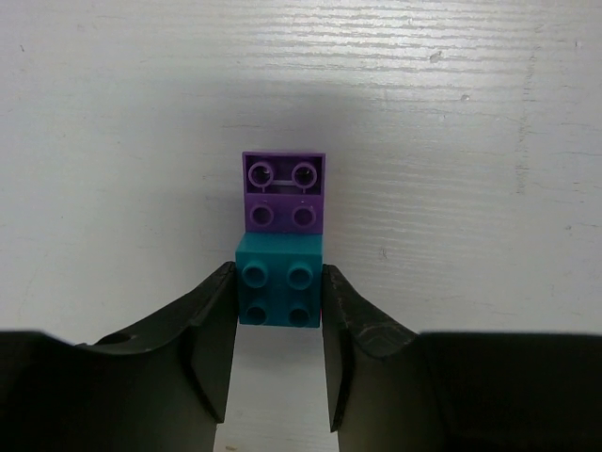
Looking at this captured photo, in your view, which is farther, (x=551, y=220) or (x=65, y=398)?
(x=551, y=220)

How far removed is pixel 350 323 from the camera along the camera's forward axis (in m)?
0.09

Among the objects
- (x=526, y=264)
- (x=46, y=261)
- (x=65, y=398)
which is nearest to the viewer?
(x=65, y=398)

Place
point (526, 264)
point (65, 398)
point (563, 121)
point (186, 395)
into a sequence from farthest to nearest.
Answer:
point (526, 264) → point (563, 121) → point (186, 395) → point (65, 398)

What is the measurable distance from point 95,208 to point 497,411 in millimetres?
183

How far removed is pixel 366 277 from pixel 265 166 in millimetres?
74

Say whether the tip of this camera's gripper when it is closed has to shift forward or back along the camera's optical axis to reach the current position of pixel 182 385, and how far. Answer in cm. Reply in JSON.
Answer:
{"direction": "back", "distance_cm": 7.6}

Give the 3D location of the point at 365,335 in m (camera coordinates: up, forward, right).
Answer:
(-0.022, 0.077, 0.015)

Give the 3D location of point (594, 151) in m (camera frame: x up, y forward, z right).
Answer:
(0.031, 0.146, 0.120)

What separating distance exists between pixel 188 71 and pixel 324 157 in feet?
0.22

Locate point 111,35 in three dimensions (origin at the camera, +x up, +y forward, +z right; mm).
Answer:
(78, 146, -73)

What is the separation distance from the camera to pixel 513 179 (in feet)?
0.50

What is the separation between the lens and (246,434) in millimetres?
215

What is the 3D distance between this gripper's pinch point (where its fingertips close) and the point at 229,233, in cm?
3.6

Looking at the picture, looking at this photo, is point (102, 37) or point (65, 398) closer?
point (65, 398)

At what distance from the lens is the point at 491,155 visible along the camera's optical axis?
0.491ft

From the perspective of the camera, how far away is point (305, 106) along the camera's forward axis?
14.9cm

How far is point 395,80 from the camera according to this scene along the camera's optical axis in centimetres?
14.3

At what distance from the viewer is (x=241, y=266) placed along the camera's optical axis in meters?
0.13

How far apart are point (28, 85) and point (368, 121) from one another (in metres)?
0.14

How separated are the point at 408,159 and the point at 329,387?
9.5cm

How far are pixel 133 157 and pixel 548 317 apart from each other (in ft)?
0.67

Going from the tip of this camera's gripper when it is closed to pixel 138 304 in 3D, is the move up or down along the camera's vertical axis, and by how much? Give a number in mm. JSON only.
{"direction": "down", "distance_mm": 22}

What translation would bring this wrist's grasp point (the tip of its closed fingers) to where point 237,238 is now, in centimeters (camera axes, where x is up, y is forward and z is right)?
(1.2, 2.3, -2.1)

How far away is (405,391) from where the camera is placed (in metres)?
0.05

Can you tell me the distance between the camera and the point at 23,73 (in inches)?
6.08

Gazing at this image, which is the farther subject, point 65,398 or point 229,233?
point 229,233
